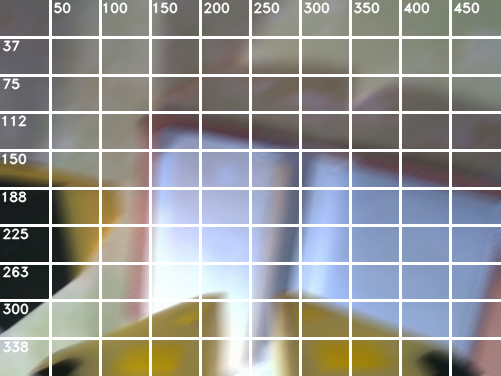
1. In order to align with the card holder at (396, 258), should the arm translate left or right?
right
